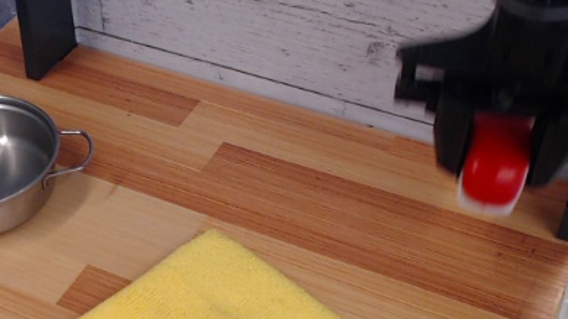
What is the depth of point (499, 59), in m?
0.36
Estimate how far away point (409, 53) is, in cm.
38.8
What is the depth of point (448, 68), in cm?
38.0
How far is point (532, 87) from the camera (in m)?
0.37
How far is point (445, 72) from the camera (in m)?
0.38
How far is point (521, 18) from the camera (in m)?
0.34
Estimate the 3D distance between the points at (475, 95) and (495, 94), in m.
0.009
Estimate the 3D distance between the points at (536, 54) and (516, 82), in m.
0.02
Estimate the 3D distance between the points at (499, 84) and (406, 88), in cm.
4.3
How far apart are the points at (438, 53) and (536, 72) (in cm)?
4.2
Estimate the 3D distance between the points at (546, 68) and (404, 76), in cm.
6.2
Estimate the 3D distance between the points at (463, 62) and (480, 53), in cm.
0.9
